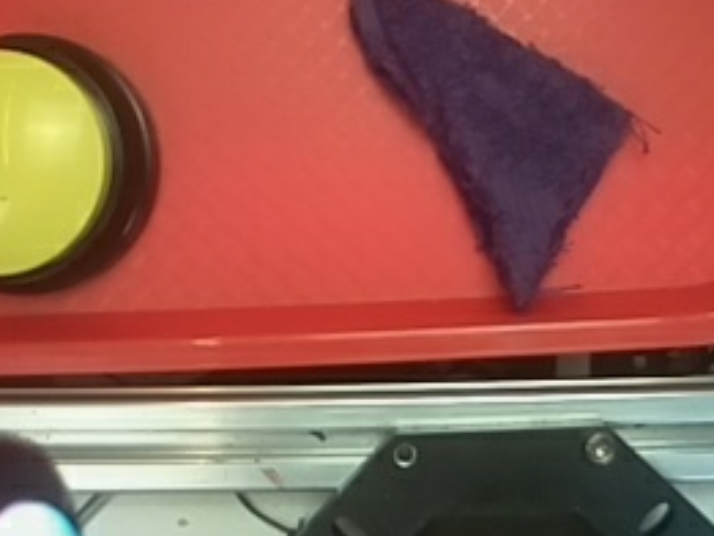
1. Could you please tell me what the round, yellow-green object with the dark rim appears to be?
It appears to be a large push button.
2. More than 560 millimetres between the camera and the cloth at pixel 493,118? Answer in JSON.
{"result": false}
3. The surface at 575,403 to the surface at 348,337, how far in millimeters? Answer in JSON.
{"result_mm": 78}
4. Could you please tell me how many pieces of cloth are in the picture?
There is one piece of cloth.
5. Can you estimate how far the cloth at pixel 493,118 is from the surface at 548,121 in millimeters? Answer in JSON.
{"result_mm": 19}
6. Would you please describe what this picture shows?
A red tray holds a dark purple cloth and a round yellow-green button with a black rim, with a metal rail and a black bracket-like part in front of it.
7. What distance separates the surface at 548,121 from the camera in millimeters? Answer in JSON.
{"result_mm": 288}
